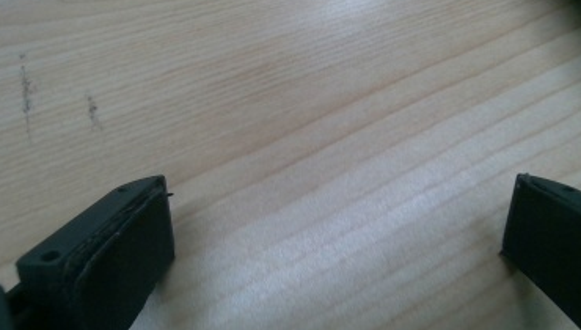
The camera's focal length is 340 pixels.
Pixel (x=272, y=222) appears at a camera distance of 10.0 centimeters.
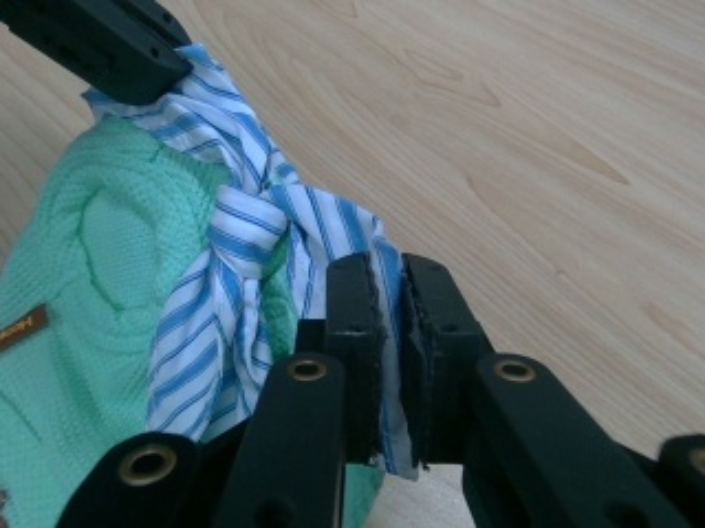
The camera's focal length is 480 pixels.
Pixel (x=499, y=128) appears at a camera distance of 23.7 centimeters.
